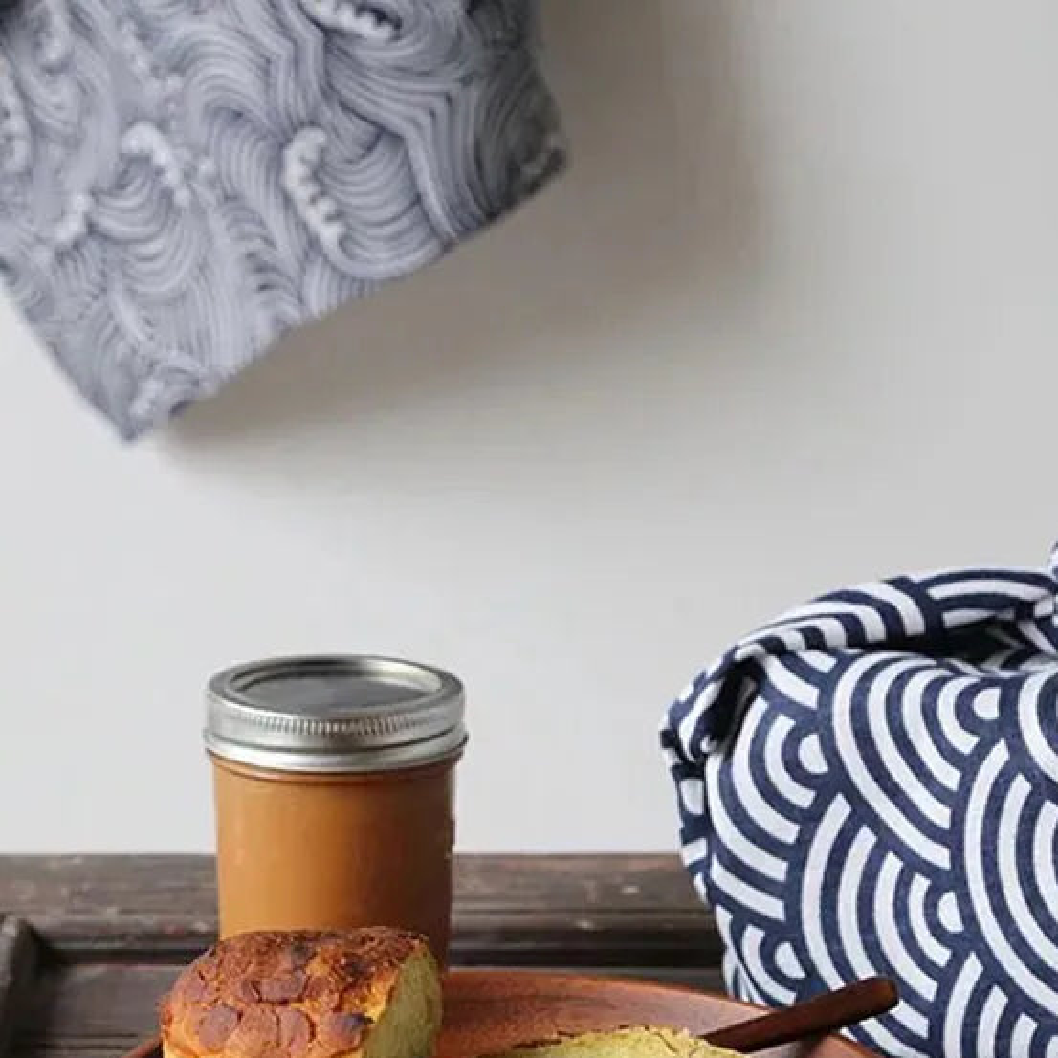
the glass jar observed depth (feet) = 3.8
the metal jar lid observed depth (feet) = 3.8
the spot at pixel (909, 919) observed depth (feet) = 3.8
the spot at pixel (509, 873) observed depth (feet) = 4.5
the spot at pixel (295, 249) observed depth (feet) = 4.9
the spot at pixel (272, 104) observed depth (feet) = 4.8
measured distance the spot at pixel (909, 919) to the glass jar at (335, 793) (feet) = 0.6
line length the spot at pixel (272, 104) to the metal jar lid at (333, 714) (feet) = 1.3
